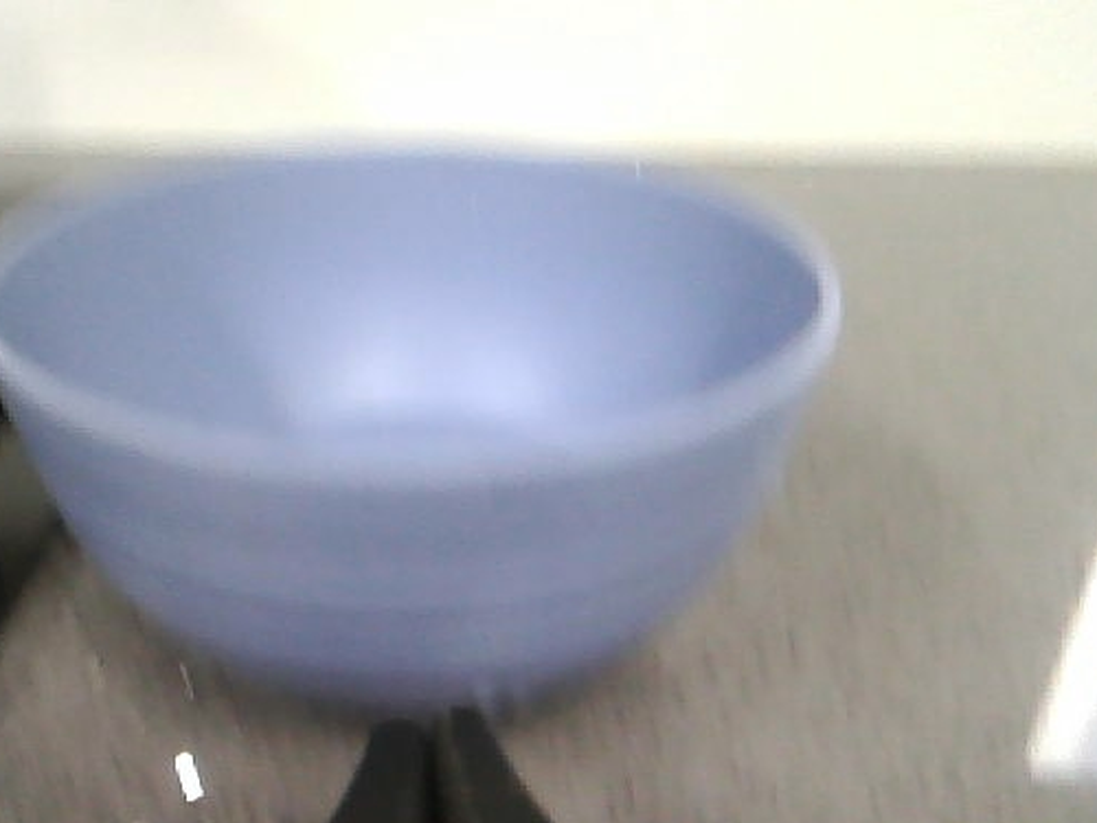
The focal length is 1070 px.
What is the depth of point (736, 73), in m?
0.538
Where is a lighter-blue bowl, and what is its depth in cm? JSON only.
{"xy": [409, 426], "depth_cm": 27.6}
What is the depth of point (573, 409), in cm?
26.1
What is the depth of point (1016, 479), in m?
0.286
